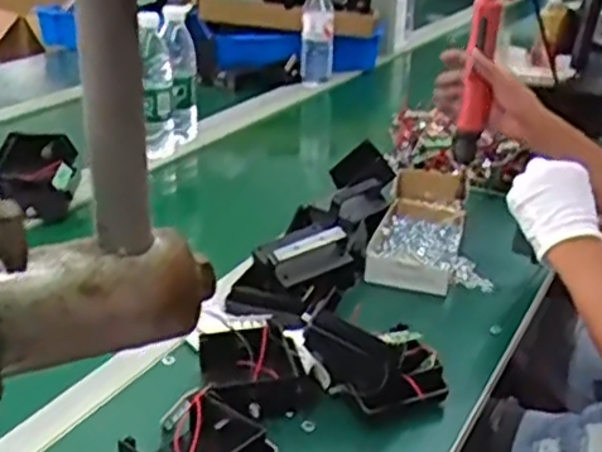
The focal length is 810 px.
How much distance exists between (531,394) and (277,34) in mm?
968

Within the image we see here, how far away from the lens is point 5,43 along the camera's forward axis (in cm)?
239.8

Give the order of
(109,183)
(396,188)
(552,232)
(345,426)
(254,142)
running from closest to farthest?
(109,183) → (345,426) → (552,232) → (396,188) → (254,142)

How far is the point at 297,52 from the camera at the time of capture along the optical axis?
178.8 centimetres

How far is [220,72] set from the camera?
1.780 metres

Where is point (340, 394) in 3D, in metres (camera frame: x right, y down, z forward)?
(0.037, 0.160, 0.765)

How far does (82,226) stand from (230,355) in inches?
19.39

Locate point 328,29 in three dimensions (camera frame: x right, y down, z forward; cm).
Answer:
(6.3, -44.0, 181.1)

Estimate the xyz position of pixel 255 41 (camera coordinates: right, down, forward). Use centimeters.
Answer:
(-9.7, -39.5, 173.2)

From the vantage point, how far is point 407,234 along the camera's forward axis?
3.520 ft

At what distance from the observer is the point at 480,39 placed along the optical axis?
3.258 feet

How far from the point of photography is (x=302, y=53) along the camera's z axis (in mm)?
1794

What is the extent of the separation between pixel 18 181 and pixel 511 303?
26.07 inches

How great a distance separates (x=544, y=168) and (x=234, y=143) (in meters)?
1.164

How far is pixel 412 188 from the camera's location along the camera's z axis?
3.794ft

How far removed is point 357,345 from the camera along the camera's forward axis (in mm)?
717

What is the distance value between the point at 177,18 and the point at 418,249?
597 mm

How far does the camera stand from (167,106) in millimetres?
1320

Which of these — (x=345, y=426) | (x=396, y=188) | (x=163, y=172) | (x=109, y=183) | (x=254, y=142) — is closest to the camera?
(x=109, y=183)

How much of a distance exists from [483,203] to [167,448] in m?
0.729

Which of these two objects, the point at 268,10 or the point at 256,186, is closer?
the point at 268,10

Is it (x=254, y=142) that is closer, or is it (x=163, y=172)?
(x=163, y=172)

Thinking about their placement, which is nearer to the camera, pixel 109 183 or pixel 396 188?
pixel 109 183
